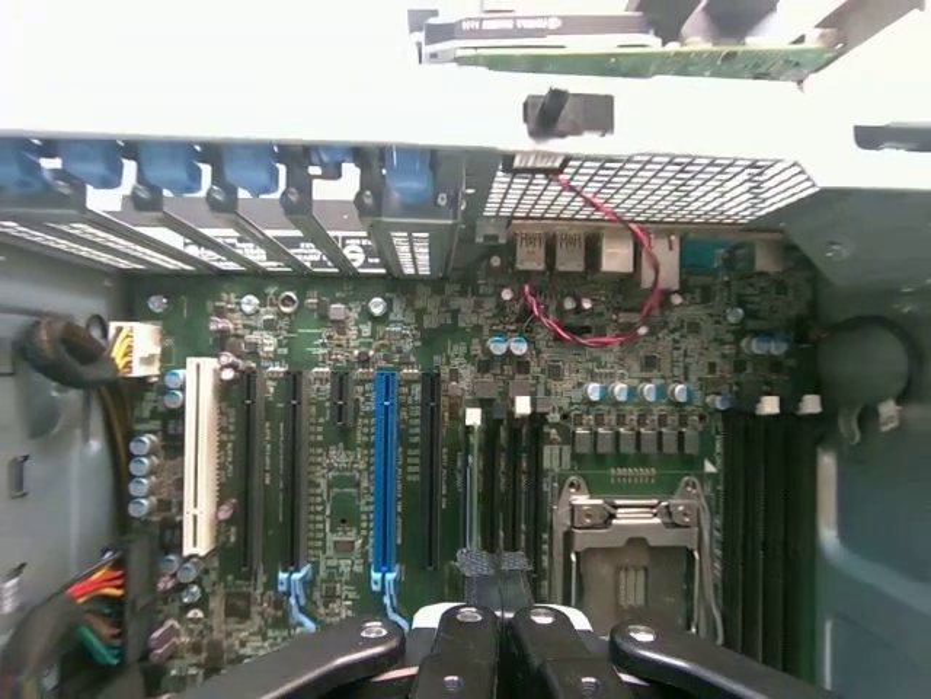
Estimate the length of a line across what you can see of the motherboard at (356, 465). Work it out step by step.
Real size ~ 27.5 cm
Edge pixels: (132, 486), (720, 432)
Apparent size = sqrt((720 - 132)**2 + (486 - 432)**2) = 590 px
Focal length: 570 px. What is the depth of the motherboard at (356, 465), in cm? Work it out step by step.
Depth = focal length * real size / apparent size = 570 * 27.5 / 590 = 26.6 cm
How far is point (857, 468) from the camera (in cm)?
25.9
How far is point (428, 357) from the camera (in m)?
0.27
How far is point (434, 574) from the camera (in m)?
0.27
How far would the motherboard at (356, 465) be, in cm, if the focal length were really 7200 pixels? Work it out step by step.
Depth = focal length * real size / apparent size = 7200 * 27.5 / 590 = 335.6 cm
